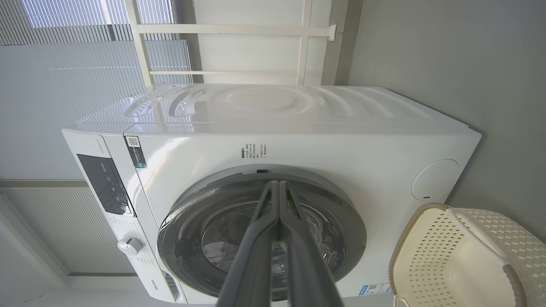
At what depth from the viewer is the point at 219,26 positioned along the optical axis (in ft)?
2.981

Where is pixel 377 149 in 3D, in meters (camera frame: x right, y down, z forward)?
(0.191, -0.009, 0.381)

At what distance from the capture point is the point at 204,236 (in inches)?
18.30

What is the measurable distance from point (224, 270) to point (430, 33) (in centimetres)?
81.3

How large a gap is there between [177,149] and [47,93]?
4.318ft

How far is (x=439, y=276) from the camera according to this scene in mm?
468

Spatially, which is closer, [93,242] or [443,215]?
[443,215]

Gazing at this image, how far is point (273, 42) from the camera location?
3.307ft

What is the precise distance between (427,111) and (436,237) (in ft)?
0.919

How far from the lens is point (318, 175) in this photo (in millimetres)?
394

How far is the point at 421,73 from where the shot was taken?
54.7 centimetres

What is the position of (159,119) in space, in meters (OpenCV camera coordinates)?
(-0.228, -0.071, 0.412)

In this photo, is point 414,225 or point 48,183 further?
point 48,183

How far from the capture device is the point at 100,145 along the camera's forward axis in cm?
36.9

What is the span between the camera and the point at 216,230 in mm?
471

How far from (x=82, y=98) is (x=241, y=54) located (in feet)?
2.969

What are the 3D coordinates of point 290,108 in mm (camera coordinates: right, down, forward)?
(38, -106, 475)

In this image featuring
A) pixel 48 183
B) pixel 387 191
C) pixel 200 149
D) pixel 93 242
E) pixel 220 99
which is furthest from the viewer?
pixel 93 242

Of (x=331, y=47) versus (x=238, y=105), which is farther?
(x=331, y=47)

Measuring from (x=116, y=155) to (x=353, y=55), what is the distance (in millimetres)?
934

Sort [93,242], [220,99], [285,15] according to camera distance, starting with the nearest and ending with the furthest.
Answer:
[220,99]
[285,15]
[93,242]

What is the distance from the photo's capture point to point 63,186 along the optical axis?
1333 millimetres

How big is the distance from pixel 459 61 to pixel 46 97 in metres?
1.782
